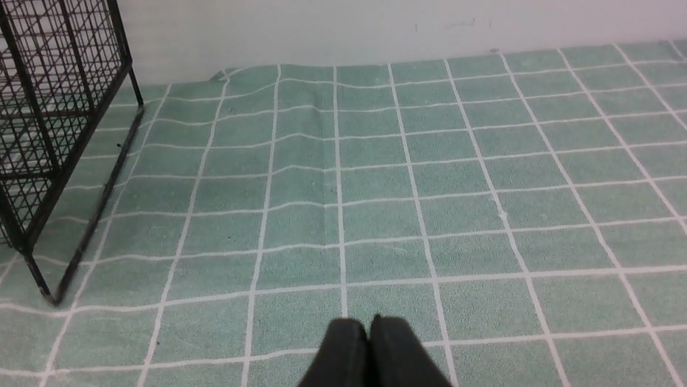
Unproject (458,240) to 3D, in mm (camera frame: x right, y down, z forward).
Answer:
(67, 27, 387)

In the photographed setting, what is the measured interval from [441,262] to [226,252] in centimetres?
12.5

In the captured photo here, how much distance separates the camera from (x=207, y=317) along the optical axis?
13.85 inches

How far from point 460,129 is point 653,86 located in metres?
0.16

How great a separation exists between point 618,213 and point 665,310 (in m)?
0.08

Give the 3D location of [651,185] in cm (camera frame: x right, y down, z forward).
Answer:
(19.2, -0.5, 41.9)

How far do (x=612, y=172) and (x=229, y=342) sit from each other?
0.866 feet

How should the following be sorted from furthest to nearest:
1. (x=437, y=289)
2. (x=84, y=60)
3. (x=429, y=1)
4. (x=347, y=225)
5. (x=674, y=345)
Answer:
(x=429, y=1) → (x=84, y=60) → (x=347, y=225) → (x=437, y=289) → (x=674, y=345)

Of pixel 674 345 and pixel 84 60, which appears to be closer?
pixel 674 345

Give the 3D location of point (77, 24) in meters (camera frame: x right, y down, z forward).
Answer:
(-0.189, -0.120, 0.477)

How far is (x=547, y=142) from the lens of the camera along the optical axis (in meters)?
0.46

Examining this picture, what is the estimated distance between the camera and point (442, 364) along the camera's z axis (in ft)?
1.04

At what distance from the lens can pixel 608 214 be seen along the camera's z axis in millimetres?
398

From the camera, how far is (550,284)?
1.162ft

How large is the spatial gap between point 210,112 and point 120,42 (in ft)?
0.28

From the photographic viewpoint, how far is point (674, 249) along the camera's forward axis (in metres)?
0.37

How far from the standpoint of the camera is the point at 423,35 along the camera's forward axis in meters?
0.57

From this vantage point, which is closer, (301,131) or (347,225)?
(347,225)

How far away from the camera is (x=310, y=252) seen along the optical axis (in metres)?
0.39

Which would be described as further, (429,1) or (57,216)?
(429,1)

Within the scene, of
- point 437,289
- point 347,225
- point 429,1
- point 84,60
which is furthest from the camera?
point 429,1

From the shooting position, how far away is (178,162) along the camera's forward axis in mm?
474

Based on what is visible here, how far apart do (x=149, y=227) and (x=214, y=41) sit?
0.20 metres
